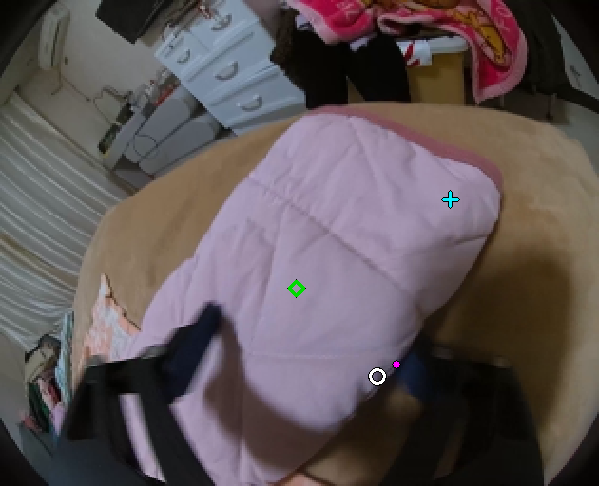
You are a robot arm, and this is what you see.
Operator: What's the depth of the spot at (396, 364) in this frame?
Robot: 6.8cm
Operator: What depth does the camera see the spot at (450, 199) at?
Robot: 7.2cm
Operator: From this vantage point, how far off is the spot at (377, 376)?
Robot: 6.7cm
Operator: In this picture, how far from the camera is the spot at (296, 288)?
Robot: 8.7cm
